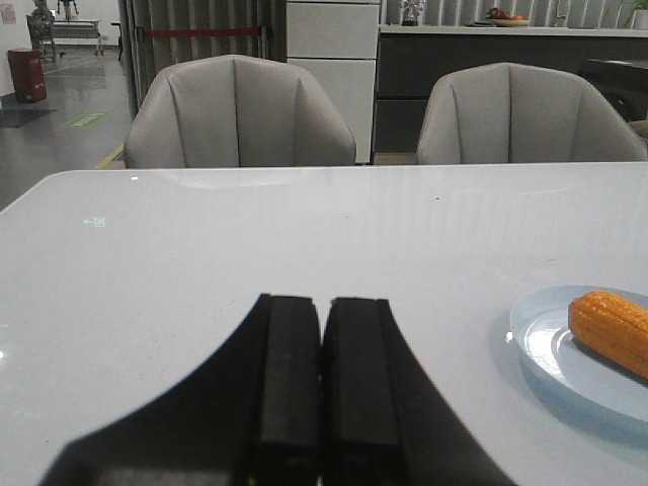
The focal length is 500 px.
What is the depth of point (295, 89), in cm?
114.9
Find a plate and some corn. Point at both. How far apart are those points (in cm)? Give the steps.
Plate: pixel (543, 336), depth: about 43.6 cm
Corn: pixel (605, 321), depth: about 40.1 cm
Offset in the image plane: about 4.0 cm
Depth offset = 43.6 - 40.1 = 3.5 cm
Straight-line distance = sqrt(offset in the image plane^2 + depth offset^2) = sqrt(4.0^2 + 3.5^2) = 5.3 cm
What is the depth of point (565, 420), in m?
0.346
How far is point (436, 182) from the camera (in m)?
0.838
